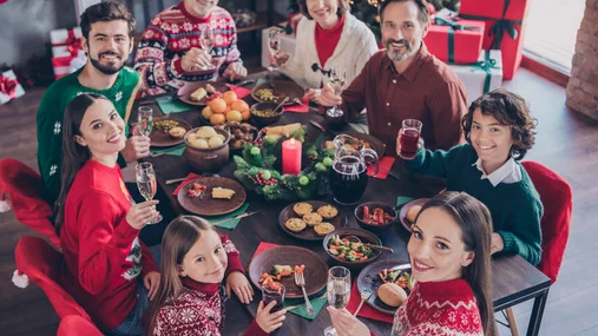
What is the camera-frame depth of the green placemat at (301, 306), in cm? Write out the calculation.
Opposite edges: (285, 306), (327, 299)
Real size parallel to the image plane ≈ 12.5 cm
Size in the image = sqrt((327 - 285)^2 + (306 - 299)^2) = 43 px
Focal length ≈ 690 px
Depth = focal length * real size / size in the image = 690 * 12.5 / 43 = 200.6 cm
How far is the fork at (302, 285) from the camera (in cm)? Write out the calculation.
Opposite edges: (297, 265), (309, 315)
Real size parallel to the image plane ≈ 15.4 cm
Size in the image = sqrt((309 - 297)^2 + (315 - 265)^2) = 51 px
Depth = focal length * real size / size in the image = 690 * 15.4 / 51 = 208.4 cm
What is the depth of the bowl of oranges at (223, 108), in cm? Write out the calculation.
Opposite edges: (201, 110), (250, 110)
Real size parallel to the image plane ≈ 21.6 cm
Size in the image = 250 - 201 = 49 px
Depth = focal length * real size / size in the image = 690 * 21.6 / 49 = 304.2 cm
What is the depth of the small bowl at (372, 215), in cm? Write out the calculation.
Opposite edges: (354, 216), (396, 216)
Real size parallel to the image plane ≈ 14.2 cm
Size in the image = 396 - 354 = 42 px
Depth = focal length * real size / size in the image = 690 * 14.2 / 42 = 233.3 cm
